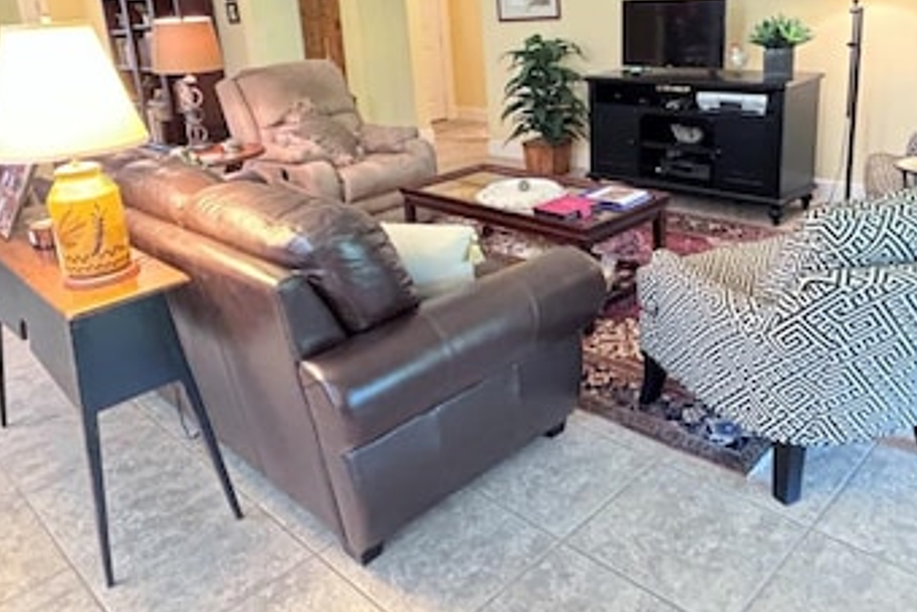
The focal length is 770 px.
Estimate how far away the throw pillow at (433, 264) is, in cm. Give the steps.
Edges: (381, 223), (484, 260)
Actual size: about 28.4 cm
Size in pixels = sqrt((484 - 381)^2 + (260 - 223)^2) = 109 px
Depth = focal length * actual size / size in pixels = 770 * 28.4 / 109 = 200.6 cm
